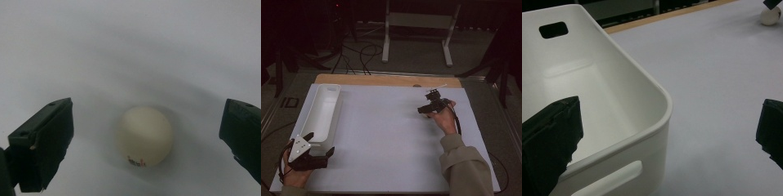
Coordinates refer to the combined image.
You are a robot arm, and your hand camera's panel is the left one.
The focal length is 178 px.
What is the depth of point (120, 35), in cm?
16.7
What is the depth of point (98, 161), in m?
0.139
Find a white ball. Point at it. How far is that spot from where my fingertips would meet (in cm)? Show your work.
Where the fingertips would meet: pixel (142, 108), depth ≈ 11.2 cm
White ball: pixel (144, 136), depth ≈ 10.8 cm
Ahead = object depth - fingertip depth = 10.8 - 11.2 = -0.4 cm
Right of the fingertips ≈ 0.1 cm
Down from the fingertips ≈ 1.7 cm
Total distance = sqrt(ahead^2 + right^2 + down^2) = sqrt((-0.4)^2 + 0.1^2 + 1.7^2) = 1.7 cm
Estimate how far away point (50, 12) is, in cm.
17.3
